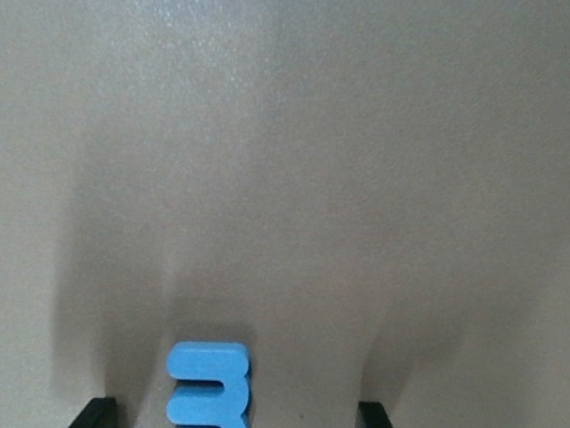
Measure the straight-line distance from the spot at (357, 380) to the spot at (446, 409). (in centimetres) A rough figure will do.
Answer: 3 cm
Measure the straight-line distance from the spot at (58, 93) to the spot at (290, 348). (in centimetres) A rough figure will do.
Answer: 10 cm
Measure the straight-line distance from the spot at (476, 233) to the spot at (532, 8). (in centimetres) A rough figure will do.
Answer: 7 cm
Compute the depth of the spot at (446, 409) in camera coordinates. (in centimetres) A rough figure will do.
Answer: 15 cm
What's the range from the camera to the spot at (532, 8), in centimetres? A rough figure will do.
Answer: 15 cm
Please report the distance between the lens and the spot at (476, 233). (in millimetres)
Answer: 151 mm
